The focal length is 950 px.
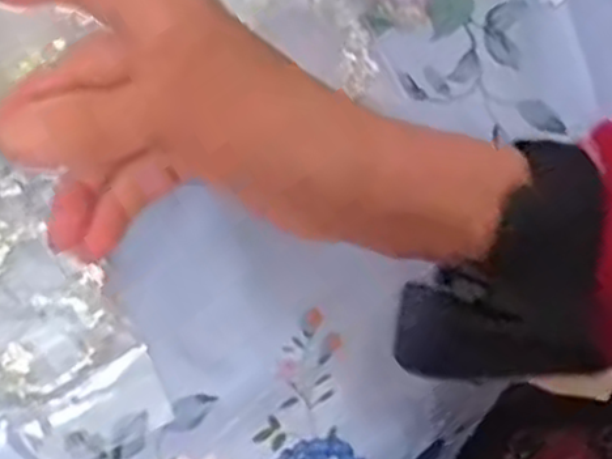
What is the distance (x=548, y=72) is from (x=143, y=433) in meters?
0.212

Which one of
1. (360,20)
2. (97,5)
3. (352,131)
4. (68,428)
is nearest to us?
(352,131)

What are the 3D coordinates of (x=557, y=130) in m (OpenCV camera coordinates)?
(0.099, -0.039, 0.377)

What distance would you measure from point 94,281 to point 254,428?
8.0 cm

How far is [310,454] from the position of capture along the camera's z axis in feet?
1.129

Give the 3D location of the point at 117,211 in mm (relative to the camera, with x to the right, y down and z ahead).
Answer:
(-66, -6, 330)

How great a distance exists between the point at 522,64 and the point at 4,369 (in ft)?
0.772

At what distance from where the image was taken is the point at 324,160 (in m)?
0.278

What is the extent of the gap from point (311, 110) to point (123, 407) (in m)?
0.143

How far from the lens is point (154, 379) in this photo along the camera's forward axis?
35.4cm

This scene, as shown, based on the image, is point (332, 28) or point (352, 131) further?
point (332, 28)

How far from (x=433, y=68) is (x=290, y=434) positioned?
0.159 m

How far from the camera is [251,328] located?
36.6cm

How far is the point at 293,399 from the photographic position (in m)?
0.348

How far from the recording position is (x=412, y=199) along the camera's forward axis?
28.1cm

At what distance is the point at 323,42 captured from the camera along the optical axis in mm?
380

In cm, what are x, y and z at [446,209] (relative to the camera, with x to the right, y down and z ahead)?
(4.2, -0.6, 28.3)

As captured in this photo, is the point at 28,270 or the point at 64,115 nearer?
the point at 64,115

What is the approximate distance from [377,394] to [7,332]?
0.461 feet

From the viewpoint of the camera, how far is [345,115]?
28.0cm

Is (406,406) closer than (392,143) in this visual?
No

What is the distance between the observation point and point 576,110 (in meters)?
0.377

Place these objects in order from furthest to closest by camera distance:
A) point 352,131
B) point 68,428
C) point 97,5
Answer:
point 68,428
point 97,5
point 352,131
